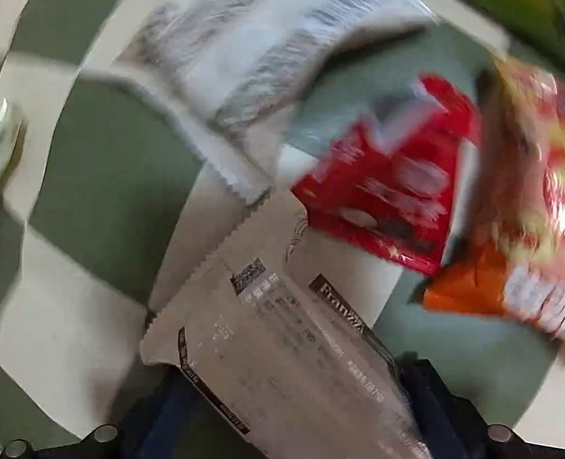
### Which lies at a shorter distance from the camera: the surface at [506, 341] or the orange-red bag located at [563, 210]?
orange-red bag located at [563, 210]

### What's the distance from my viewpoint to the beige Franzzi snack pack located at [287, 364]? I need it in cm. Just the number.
8.1

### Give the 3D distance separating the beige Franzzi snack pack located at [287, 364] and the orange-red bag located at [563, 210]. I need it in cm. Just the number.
8.6

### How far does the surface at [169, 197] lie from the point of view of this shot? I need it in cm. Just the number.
10.8

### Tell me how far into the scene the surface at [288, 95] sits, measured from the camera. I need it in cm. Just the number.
9.7

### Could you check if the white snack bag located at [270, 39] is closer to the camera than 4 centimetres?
No

